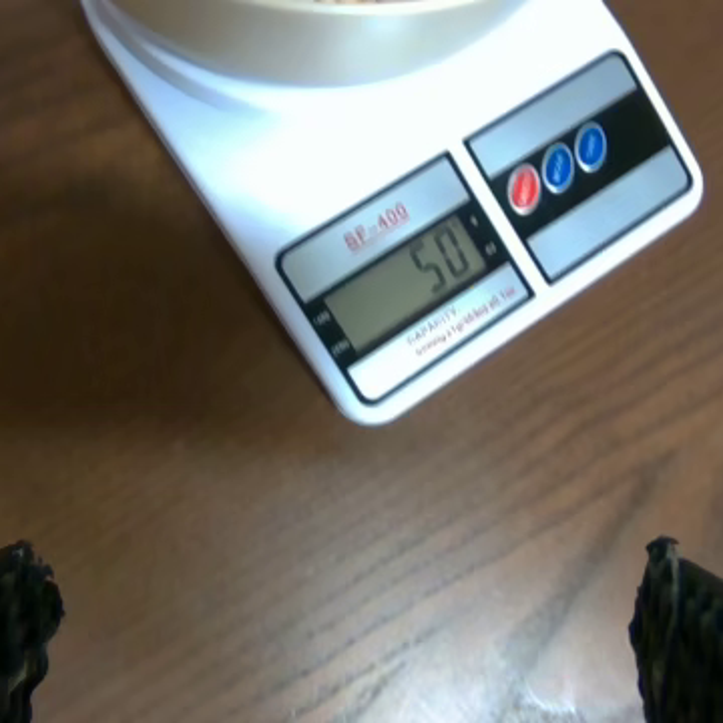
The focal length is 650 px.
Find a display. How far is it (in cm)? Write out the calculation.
Position in the image: (428, 270)
Endpoints: (339, 323), (473, 241)
Size in the image = √((473 - 339)² + (323 - 241)²) = 157 px
Actual size ≈ 5.1 cm
Distance = focal length · actual size / size in the image = 650 · 5.1 / 157 = 21.1 cm
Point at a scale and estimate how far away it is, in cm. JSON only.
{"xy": [432, 197], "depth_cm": 20.7}
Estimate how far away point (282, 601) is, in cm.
20.4
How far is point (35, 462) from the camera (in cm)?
19.8
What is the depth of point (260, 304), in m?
0.214
